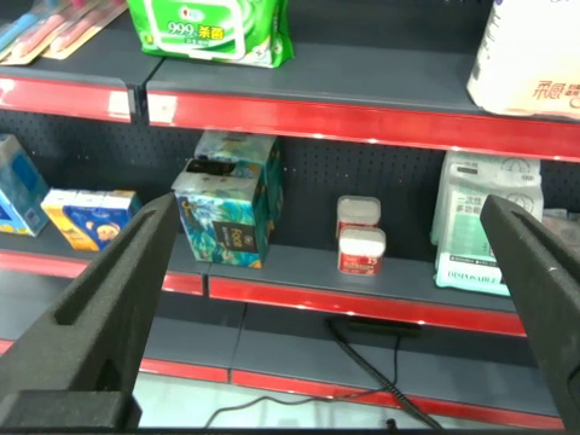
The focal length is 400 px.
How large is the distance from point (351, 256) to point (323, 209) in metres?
0.171

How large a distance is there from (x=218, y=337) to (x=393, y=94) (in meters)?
0.781

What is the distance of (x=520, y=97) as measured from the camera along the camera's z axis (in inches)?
15.71

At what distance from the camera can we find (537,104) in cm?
40.1

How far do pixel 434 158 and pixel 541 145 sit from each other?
0.401 m

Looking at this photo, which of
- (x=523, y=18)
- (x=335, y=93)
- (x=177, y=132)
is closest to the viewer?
(x=523, y=18)

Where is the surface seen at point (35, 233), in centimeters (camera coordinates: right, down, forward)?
(-49.6, 3.3, 79.4)

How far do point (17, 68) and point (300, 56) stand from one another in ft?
1.105

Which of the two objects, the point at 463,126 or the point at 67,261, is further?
the point at 67,261

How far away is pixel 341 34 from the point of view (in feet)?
1.815

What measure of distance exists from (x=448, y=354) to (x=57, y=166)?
3.478 feet

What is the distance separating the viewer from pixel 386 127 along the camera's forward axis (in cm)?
43.5

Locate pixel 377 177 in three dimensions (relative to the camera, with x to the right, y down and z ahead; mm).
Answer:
(195, -87, 864)

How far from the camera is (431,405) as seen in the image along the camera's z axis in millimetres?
938

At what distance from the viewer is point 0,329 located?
3.439ft

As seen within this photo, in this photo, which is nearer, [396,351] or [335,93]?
[335,93]

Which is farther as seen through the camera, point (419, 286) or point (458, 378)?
point (458, 378)

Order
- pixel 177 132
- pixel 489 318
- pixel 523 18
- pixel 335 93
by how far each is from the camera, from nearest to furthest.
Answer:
pixel 523 18
pixel 335 93
pixel 489 318
pixel 177 132

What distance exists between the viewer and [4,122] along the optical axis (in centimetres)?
90.7

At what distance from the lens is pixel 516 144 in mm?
424

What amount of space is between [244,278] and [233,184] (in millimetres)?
188

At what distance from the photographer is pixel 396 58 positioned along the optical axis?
1.654 feet

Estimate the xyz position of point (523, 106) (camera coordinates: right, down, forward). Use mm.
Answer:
(245, -115, 405)
